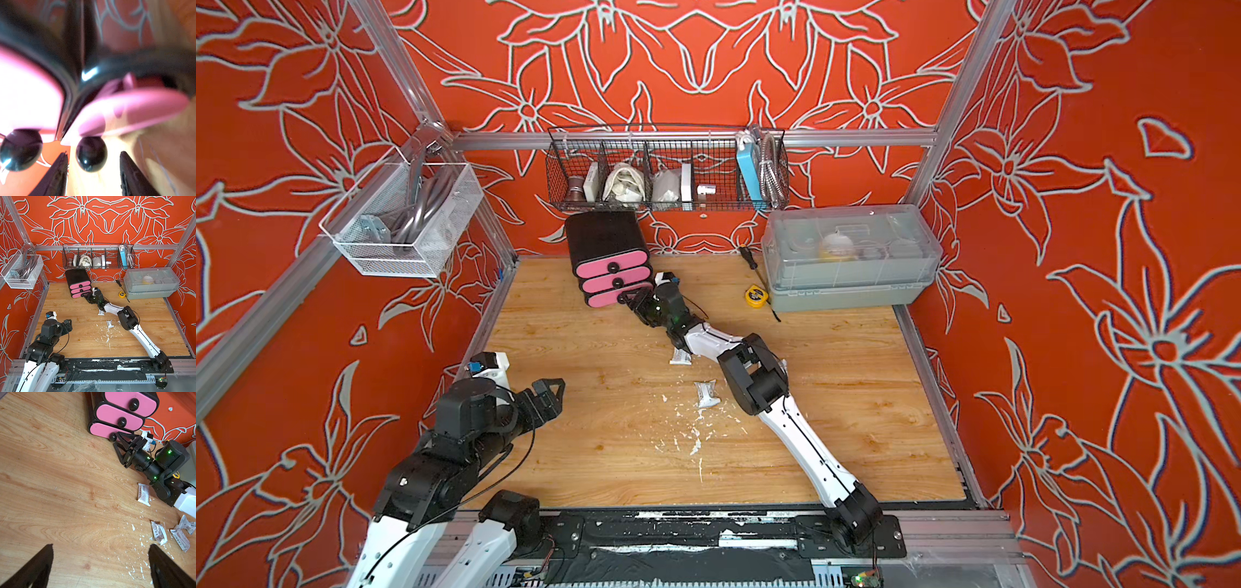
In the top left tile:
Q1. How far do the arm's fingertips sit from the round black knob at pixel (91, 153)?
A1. about 1.9 centimetres

